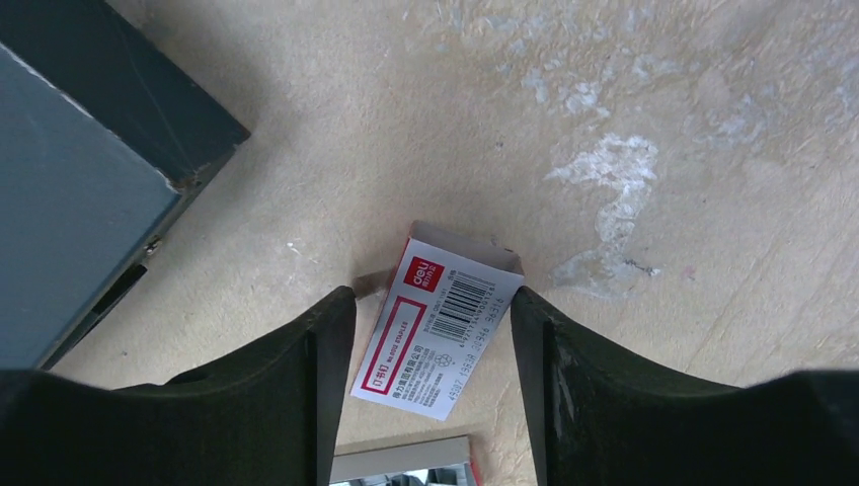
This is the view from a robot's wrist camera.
Could a parallel gripper set to 6 cm close around the red-and-white box @ (457, 273)? True or false?
True.
please estimate depth for the red-and-white box @ (457, 273)
Approximately 13.8 cm.
